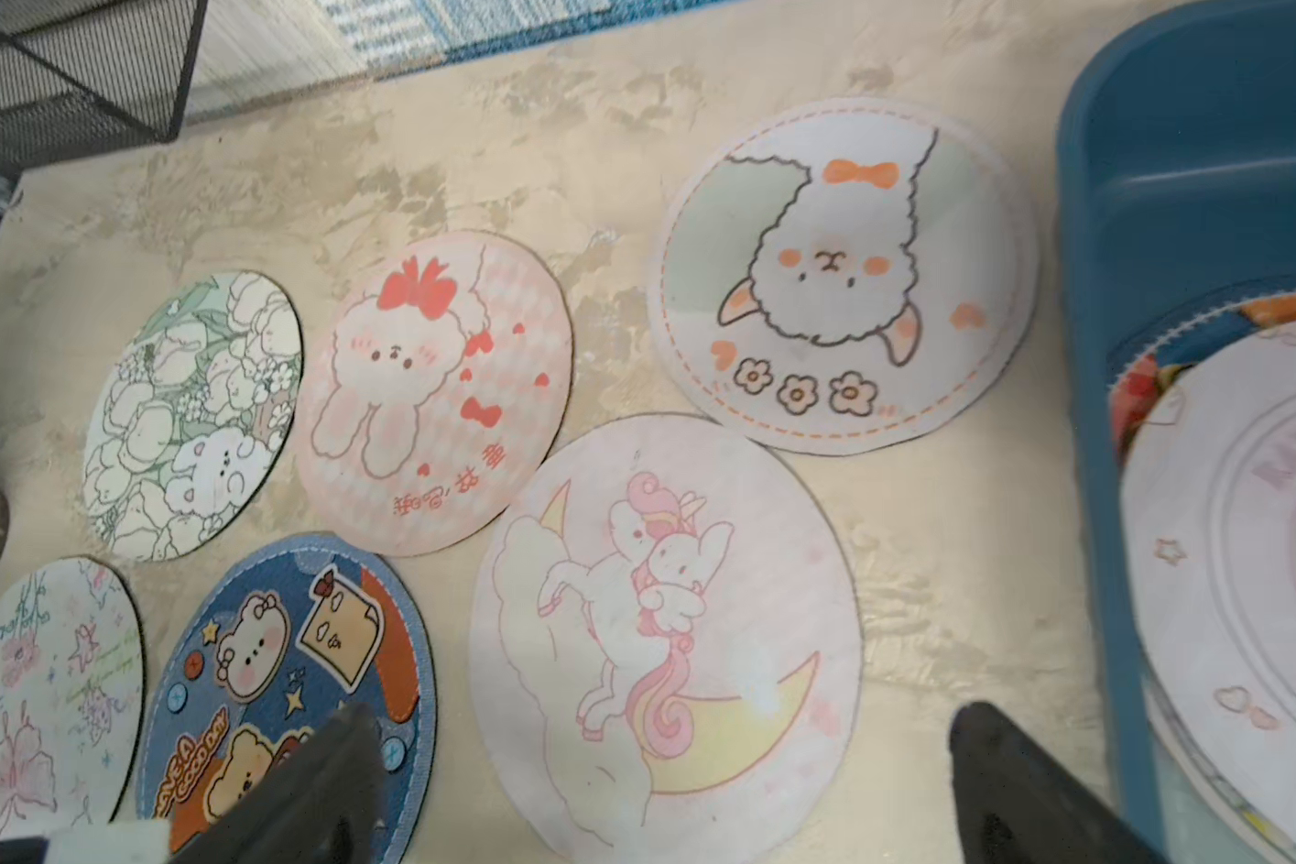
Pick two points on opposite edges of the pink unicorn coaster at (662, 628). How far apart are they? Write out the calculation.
Physical size: about 17.8 cm
Edge pixels: (471, 651), (860, 651)
Apparent size = 860 - 471 = 389 px
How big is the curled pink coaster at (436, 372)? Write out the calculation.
Physical size: about 17.7 cm
Edge pixels: (327, 520), (541, 265)
Apparent size = sqrt((541 - 327)^2 + (520 - 265)^2) = 333 px
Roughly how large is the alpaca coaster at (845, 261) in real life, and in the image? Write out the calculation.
Physical size: about 17.8 cm
Edge pixels: (672, 211), (1018, 343)
Apparent size = sqrt((1018 - 672)^2 + (343 - 211)^2) = 370 px
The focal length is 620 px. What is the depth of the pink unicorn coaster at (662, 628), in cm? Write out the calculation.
Distance = focal length * physical size / apparent size = 620 * 17.8 / 389 = 28.4 cm
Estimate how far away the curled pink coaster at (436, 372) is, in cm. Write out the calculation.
Distance = focal length * physical size / apparent size = 620 * 17.7 / 333 = 33.0 cm
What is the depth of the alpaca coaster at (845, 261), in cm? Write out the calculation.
Distance = focal length * physical size / apparent size = 620 * 17.8 / 370 = 29.8 cm
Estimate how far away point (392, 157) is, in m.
0.420
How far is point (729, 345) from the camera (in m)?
0.303
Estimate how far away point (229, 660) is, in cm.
33.3
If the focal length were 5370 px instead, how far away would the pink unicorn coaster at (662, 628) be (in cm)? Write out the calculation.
Distance = focal length * physical size / apparent size = 5370 * 17.8 / 389 = 245.7 cm
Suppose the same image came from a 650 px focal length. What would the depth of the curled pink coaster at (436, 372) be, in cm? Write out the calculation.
Distance = focal length * physical size / apparent size = 650 * 17.7 / 333 = 34.5 cm
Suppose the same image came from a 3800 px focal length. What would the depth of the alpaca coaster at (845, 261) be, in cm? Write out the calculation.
Distance = focal length * physical size / apparent size = 3800 * 17.8 / 370 = 182.8 cm
